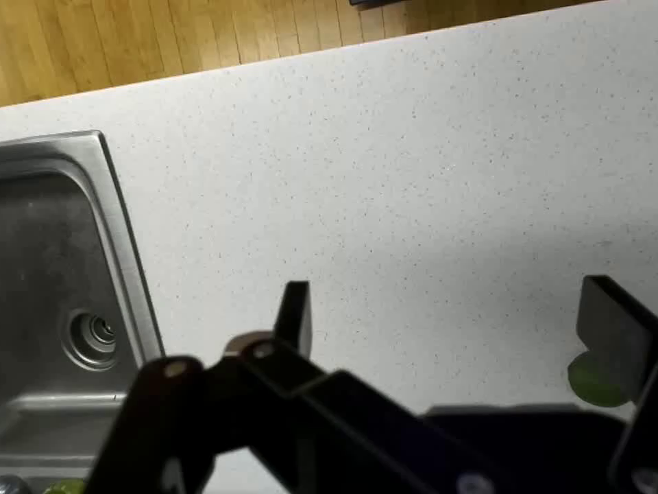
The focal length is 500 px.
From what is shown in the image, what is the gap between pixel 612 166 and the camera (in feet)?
1.58

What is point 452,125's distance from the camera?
503mm

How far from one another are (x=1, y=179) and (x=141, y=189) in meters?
0.21

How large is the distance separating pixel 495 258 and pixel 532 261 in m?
0.04

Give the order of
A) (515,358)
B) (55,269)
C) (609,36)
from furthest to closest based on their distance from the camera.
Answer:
(55,269)
(515,358)
(609,36)

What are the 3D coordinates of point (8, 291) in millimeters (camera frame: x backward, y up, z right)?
(-845, -73, -524)

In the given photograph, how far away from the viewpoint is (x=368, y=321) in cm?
58.7

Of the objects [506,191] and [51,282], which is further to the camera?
[51,282]

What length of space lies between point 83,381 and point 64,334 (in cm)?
8.6

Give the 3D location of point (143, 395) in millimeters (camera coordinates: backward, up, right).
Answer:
(-101, -29, -36)

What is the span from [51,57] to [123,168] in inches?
60.35

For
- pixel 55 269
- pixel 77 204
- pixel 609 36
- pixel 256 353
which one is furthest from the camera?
pixel 55 269

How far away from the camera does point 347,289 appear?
22.90 inches

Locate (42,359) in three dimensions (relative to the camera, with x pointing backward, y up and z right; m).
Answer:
(-0.879, -0.192, -0.487)

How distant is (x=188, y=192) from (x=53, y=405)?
1.743 ft

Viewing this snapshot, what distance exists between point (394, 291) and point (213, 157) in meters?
0.26

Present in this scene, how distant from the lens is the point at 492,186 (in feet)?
1.68

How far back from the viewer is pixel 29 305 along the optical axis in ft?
2.79

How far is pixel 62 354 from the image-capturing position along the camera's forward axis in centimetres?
87.1

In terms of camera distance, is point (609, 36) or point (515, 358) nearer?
point (609, 36)

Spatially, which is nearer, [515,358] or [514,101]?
[514,101]

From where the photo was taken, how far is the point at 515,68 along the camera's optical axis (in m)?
0.47

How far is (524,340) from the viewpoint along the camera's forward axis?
55.1 centimetres
